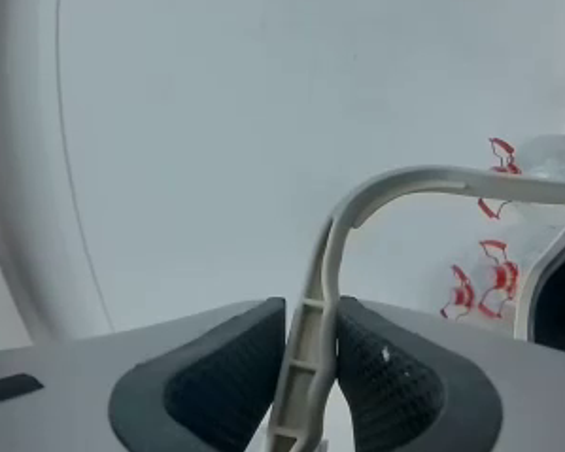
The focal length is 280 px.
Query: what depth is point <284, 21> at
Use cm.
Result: 72.1 centimetres
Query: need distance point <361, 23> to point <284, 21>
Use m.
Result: 0.239 metres
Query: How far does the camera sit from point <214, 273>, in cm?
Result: 116.8 centimetres
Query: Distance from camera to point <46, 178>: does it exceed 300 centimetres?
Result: No
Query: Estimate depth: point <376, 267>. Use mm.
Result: 1010 millimetres
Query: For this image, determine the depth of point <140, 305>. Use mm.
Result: 1358 millimetres
